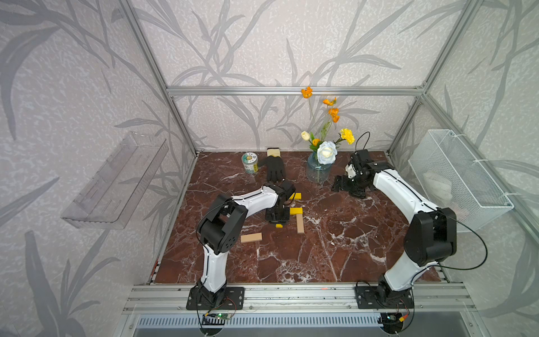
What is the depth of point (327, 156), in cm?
76.7
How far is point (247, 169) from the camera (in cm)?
110.4
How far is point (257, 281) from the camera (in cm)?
79.4
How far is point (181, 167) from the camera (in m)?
1.143
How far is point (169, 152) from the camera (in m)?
1.039
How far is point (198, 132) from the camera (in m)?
1.164
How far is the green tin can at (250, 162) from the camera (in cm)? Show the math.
Edge pixels: (248, 151), (251, 174)
Real size ≈ 12.1 cm
Size in the image = √((251 - 248)² + (174 - 151)²) = 23 px
Focal length ≈ 210 px
Depth = focal length · real size / size in the image = 210 · 12.1 / 23 = 110.5 cm
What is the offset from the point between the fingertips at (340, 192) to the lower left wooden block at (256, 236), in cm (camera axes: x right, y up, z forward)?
-36.6, -19.2, -0.4
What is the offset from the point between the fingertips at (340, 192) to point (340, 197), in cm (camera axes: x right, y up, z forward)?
3.9, -4.0, 13.8
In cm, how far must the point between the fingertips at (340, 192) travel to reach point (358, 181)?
16.8
